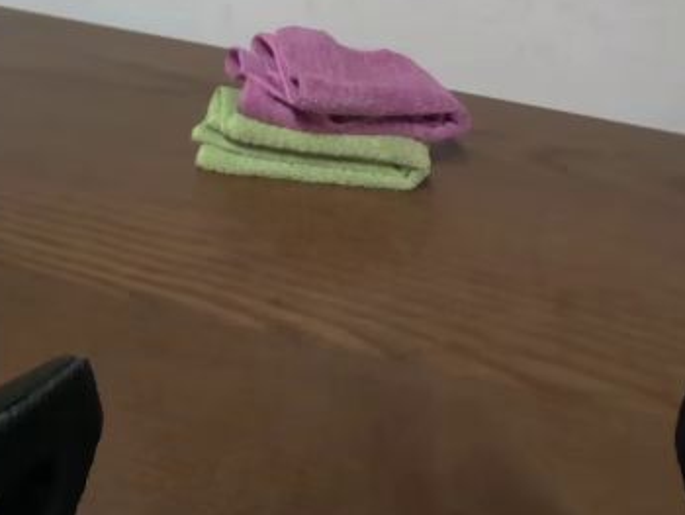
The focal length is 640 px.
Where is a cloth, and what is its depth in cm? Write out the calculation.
Pixel: (251, 147)
Opposite edges: (201, 123), (415, 185)
Size in the image = sqrt((415 - 201)**2 + (185 - 123)**2) = 223 px
True size ~ 15.5 cm
Distance = focal length * true size / size in the image = 640 * 15.5 / 223 = 44.5 cm
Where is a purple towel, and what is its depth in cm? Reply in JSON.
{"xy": [329, 89], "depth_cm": 42.1}
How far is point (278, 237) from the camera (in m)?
0.394
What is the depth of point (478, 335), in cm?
34.3
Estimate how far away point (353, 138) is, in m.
0.437
